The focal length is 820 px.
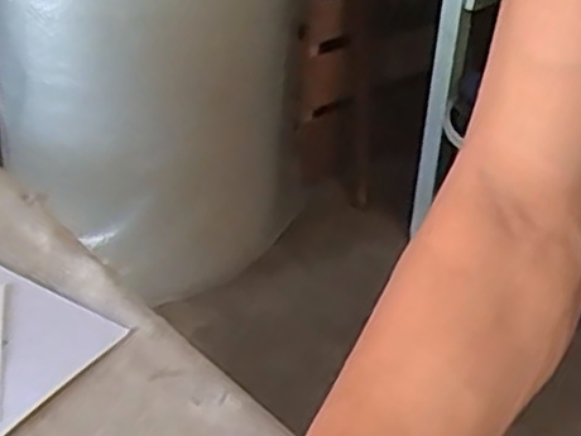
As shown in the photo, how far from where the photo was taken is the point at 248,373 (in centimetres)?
172.7

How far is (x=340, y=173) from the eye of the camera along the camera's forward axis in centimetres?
213.6

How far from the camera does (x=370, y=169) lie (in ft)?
7.14

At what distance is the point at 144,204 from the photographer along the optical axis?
5.337 ft

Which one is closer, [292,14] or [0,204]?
[0,204]

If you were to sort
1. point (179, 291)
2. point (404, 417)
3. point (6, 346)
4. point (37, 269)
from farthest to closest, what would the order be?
point (179, 291), point (37, 269), point (6, 346), point (404, 417)

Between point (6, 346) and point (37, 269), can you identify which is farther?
point (37, 269)

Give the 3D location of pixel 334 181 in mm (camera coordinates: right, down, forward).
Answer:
(112, -97, 2112)

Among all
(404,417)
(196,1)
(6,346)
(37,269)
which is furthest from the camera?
(196,1)

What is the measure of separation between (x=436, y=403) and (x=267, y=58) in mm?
1485

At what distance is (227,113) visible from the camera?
5.680ft

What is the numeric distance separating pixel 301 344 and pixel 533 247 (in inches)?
58.75

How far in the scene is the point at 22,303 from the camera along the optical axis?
1.758 ft

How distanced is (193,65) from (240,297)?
0.53 metres

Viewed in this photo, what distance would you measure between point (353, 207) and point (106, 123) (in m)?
0.78

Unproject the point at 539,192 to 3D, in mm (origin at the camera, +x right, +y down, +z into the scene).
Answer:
(103, -11, 339)

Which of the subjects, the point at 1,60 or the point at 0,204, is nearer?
the point at 0,204

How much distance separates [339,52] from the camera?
2.05m

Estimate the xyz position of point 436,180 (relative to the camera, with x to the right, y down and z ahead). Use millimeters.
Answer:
(325, -87, 1828)

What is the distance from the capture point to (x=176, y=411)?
0.46 meters

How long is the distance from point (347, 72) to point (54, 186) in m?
0.88

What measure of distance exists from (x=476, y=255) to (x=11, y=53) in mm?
1326

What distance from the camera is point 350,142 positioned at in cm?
214.1
